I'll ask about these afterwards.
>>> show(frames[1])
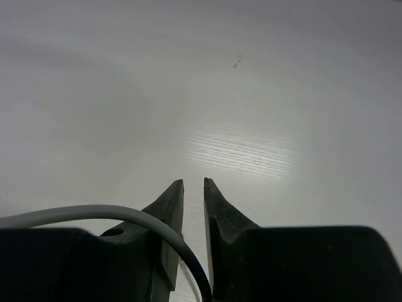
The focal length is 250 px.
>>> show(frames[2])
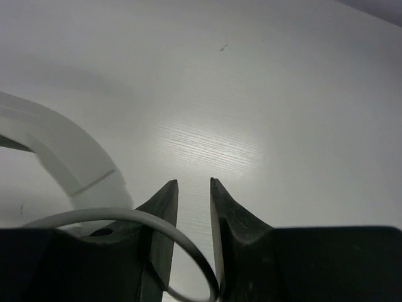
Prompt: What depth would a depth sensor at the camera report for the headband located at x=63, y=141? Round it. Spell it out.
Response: ten centimetres

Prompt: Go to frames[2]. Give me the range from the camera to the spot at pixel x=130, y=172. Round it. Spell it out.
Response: thirty-six centimetres

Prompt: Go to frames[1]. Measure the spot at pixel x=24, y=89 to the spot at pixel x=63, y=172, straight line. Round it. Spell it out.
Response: fourteen centimetres

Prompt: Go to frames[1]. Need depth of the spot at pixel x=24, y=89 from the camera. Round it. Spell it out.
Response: thirty-six centimetres

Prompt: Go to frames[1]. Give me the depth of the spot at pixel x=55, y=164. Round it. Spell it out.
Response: thirty-four centimetres

